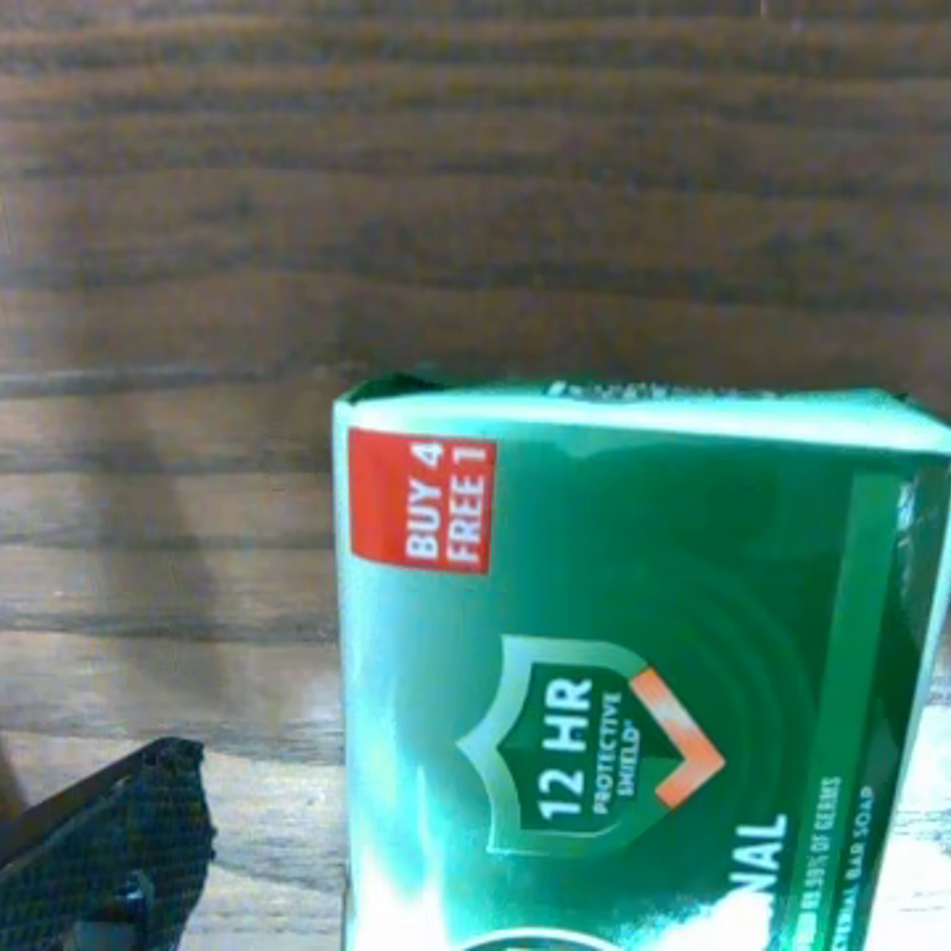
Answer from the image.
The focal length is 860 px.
Query: Relative move from jaws to the green packet at (648, 558)? Measure in centimeters.
Result: 0.5 centimetres right; 3.5 centimetres up; 1.0 centimetres back
